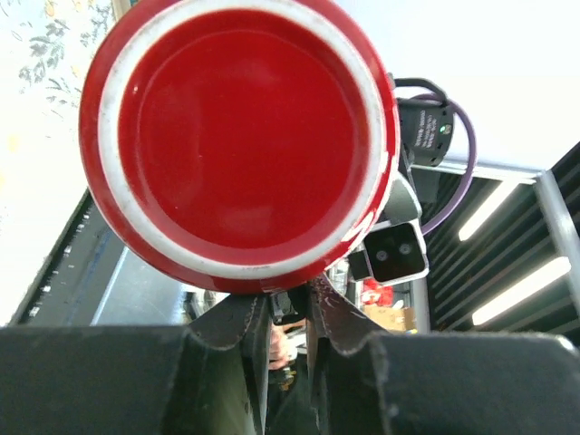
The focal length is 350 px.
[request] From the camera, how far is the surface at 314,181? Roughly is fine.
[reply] About 4 inches
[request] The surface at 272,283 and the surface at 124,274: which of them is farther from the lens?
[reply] The surface at 124,274
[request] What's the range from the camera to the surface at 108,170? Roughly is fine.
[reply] About 3 inches
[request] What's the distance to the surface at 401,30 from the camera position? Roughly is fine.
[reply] About 29 inches
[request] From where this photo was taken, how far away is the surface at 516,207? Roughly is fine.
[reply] About 117 inches
